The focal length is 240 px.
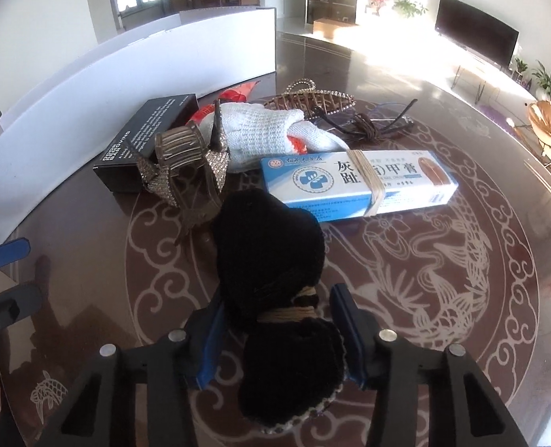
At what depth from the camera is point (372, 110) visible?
23.7 centimetres

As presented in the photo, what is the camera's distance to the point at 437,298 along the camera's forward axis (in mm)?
120

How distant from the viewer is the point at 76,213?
168 millimetres

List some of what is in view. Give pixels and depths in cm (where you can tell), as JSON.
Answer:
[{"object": "blue-and-white carton", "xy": [356, 184], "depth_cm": 13.8}, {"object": "white glove", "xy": [265, 133], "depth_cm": 14.9}, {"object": "black box", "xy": [145, 140], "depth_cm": 15.9}, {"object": "glass table", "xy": [474, 291]}, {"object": "black bow", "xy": [277, 299], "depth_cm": 9.5}, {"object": "rhinestone clip", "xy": [189, 168]}]

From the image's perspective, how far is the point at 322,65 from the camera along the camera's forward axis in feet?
1.067

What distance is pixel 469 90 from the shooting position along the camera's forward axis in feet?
4.916

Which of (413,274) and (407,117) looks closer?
(413,274)

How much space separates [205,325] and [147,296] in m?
0.066

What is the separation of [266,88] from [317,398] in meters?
0.306

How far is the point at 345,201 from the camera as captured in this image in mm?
136

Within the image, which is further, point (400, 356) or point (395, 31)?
point (395, 31)

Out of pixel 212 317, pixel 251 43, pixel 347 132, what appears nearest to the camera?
pixel 212 317

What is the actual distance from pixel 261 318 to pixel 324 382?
37mm

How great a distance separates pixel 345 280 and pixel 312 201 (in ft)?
0.159

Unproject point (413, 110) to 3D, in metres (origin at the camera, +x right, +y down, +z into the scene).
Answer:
(0.173, -0.144, 0.246)

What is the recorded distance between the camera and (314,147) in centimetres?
15.8

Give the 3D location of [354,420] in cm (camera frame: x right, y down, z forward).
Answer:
(3.9, 9.9, 8.7)

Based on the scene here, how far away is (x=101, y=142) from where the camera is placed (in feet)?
0.677
